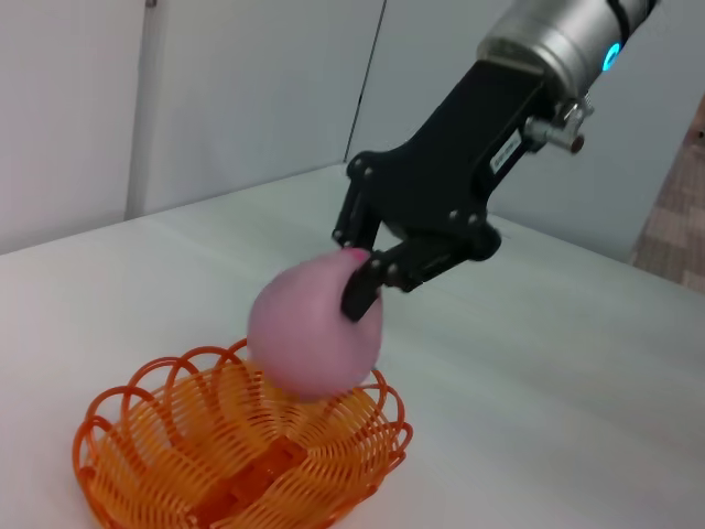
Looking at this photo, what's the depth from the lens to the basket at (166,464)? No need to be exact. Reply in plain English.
Approximately 308 mm.
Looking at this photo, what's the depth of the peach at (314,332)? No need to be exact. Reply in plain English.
Approximately 284 mm.
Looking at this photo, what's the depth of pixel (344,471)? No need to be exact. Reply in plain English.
Approximately 329 mm.
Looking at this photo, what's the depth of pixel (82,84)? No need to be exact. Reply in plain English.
Approximately 486 mm.
